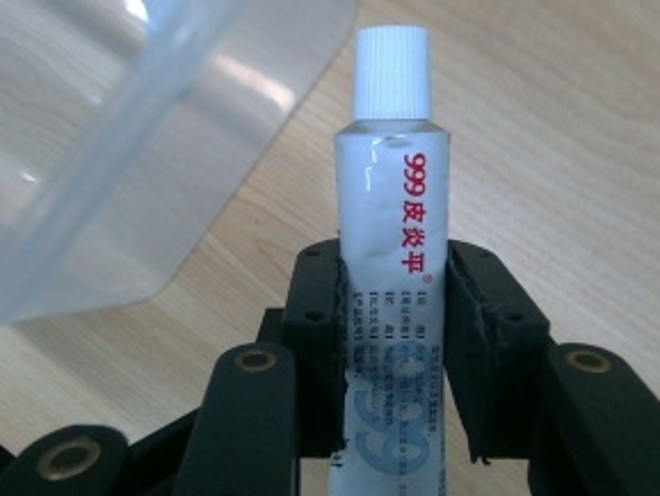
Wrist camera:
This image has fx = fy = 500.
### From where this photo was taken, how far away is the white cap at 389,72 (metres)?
0.092 m.

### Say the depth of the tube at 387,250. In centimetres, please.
9.3 cm.

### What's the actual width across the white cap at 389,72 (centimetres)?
1.4 cm.

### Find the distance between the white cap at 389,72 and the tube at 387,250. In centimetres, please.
3.3 cm.

